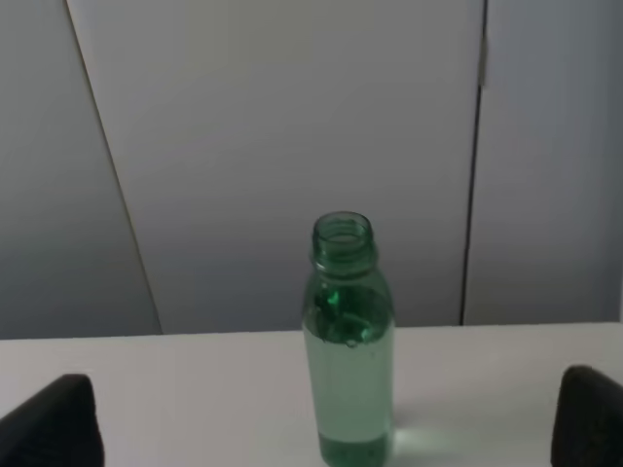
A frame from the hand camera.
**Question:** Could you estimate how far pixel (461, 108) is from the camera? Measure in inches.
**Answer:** 26.3 inches.

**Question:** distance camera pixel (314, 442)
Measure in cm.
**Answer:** 52.0 centimetres.

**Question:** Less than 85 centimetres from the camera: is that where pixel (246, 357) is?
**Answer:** Yes.

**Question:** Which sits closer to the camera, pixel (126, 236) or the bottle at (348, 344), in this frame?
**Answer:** The bottle at (348, 344).

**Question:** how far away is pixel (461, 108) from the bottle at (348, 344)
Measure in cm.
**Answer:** 38.3 centimetres.

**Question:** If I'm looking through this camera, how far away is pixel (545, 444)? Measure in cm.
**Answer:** 51.3 centimetres.

